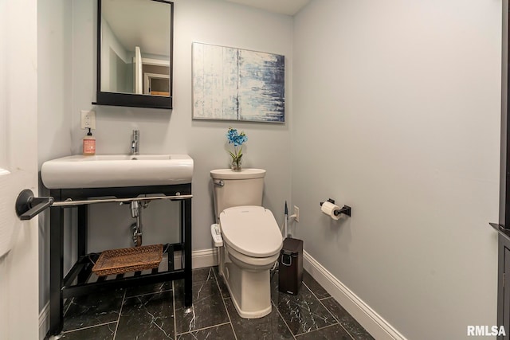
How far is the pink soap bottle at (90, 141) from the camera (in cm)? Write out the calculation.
Opposite edges: (89, 128), (89, 155)
Real size ≈ 17.5 cm
Size in pixels = 155 - 128 = 27 px
Focal length ≈ 240 px
Depth = focal length × real size / size in pixels = 240 × 17.5 / 27 = 155.6 cm
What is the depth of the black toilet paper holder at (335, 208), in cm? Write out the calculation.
Opposite edges: (320, 203), (351, 216)
Real size ≈ 20.4 cm
Size in pixels = √((351 - 320)² + (216 - 203)²) = 34 px
Depth = focal length × real size / size in pixels = 240 × 20.4 / 34 = 144.0 cm
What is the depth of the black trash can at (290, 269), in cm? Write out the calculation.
Opposite edges: (292, 237), (290, 294)
Real size ≈ 37.8 cm
Size in pixels = √((292 - 290)² + (294 - 237)²) = 57 px
Depth = focal length × real size / size in pixels = 240 × 37.8 / 57 = 159.2 cm
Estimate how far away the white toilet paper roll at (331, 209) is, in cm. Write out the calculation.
Opposite edges: (320, 206), (339, 217)
Real size ≈ 13.8 cm
Size in pixels = √((339 - 320)² + (217 - 206)²) = 22 px
Depth = focal length × real size / size in pixels = 240 × 13.8 / 22 = 150.5 cm
